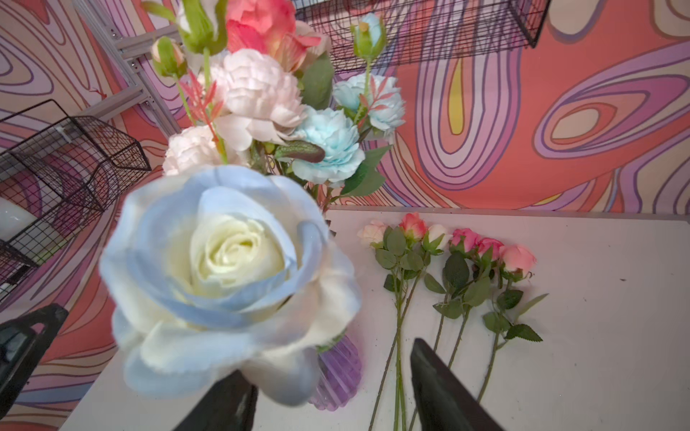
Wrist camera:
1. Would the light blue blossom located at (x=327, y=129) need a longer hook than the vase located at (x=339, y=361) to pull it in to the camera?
no
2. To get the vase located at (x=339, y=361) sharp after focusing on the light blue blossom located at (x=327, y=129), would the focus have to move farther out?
yes
